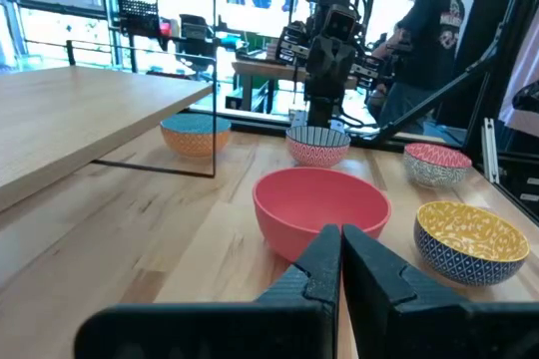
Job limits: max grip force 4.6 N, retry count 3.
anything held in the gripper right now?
nothing visibly held
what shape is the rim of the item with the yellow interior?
round
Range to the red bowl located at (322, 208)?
42.2 centimeters
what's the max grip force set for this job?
4.6 N
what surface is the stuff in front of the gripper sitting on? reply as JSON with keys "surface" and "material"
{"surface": "tabletop", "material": "wood"}
